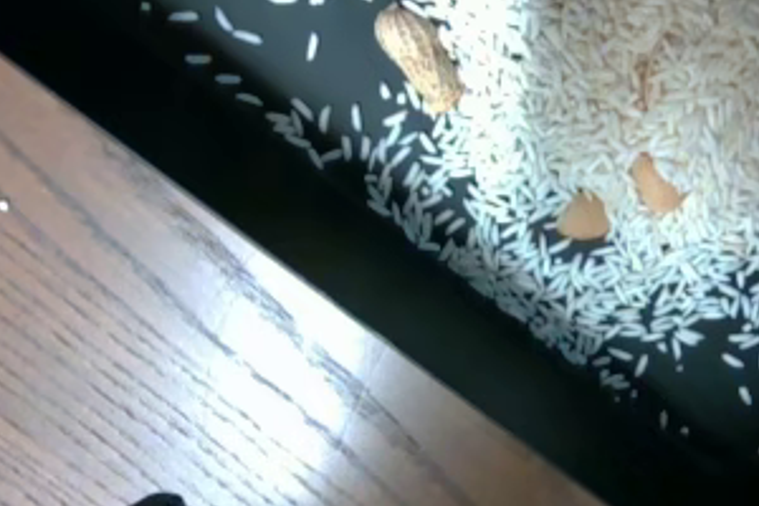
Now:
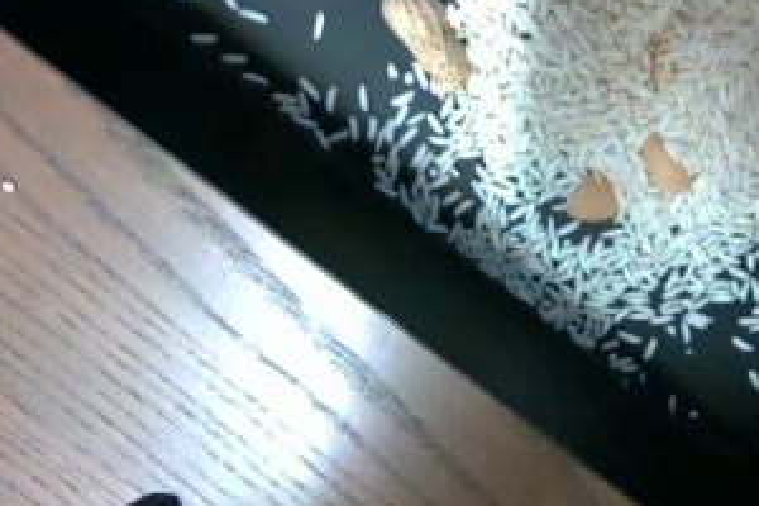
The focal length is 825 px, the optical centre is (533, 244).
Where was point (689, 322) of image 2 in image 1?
[679, 339]
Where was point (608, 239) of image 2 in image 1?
[599, 256]
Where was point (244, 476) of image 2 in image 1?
[237, 493]
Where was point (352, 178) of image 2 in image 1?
[345, 197]
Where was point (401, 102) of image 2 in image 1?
[393, 122]
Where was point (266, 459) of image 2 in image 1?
[259, 476]
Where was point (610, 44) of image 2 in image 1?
[601, 65]
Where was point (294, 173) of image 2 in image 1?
[288, 192]
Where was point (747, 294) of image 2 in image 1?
[737, 311]
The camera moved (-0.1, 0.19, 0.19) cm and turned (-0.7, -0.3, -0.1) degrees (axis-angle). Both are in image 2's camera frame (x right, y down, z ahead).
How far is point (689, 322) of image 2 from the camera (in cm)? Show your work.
In image 1: (679, 339)
Lens distortion: small
With the camera's turn undone = (679, 339) rotated by (0.7, 0.3, 0.1) degrees = (683, 329)
Shift in y = 329 − 322 = 7 px, too small to triangulate
Estimated depth ≈ 22.1 cm
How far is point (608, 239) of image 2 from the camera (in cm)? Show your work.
In image 1: (599, 256)
Lens distortion: small
With the camera's turn undone = (599, 256) rotated by (0.7, 0.3, 0.1) degrees = (603, 246)
Shift in y = 246 − 239 = 7 px, too small to triangulate
Estimated depth ≈ 21.3 cm
